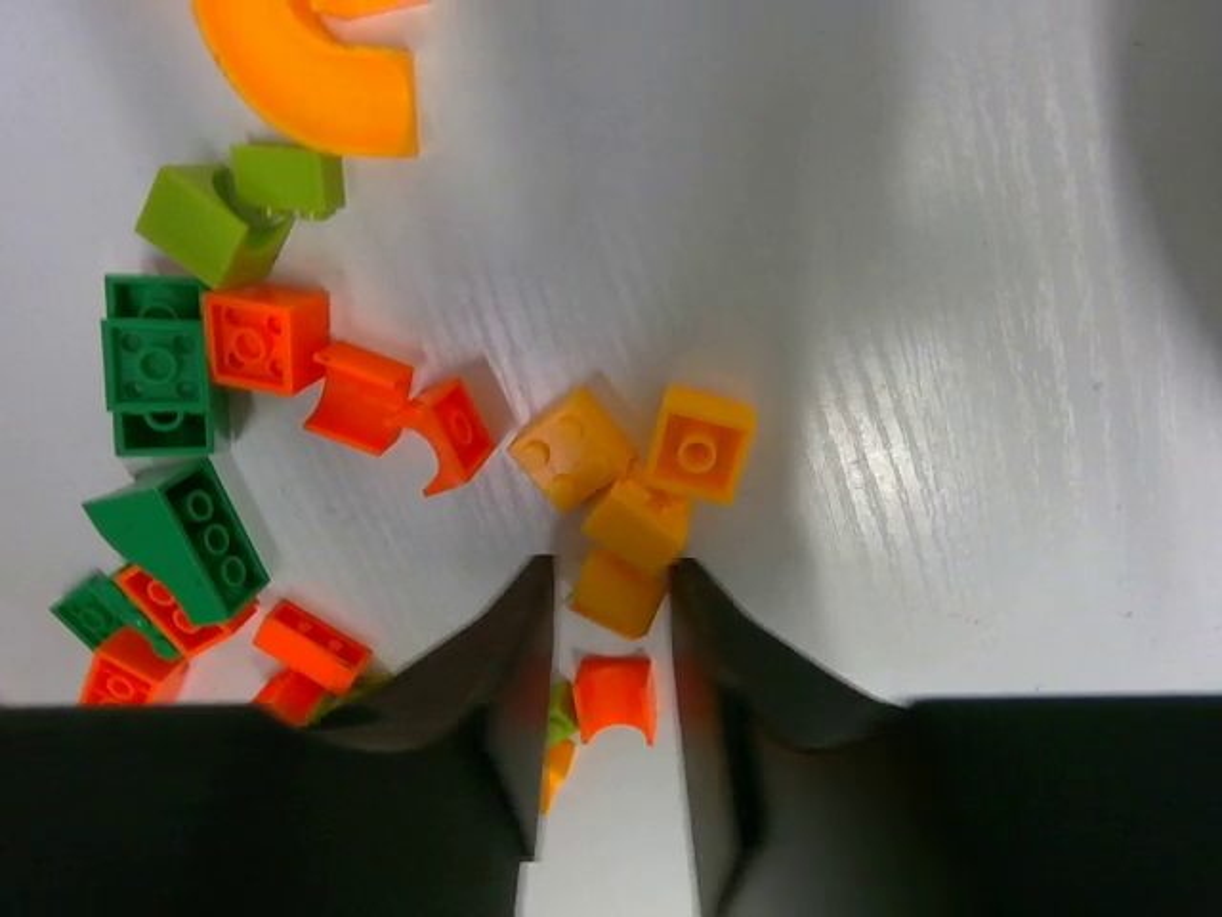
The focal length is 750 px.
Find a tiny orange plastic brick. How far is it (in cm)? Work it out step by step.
Position in the image: (613, 686)
Edges: (575, 701), (655, 701)
Span in the image = 655 − 575 = 80 px
Physical span ≈ 1.7 cm
Depth = focal length × physical span ÷ span in the image = 750 × 1.7 ÷ 80 = 15.9 cm
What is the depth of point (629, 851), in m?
0.18
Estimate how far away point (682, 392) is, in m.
0.13
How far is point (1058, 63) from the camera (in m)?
0.11
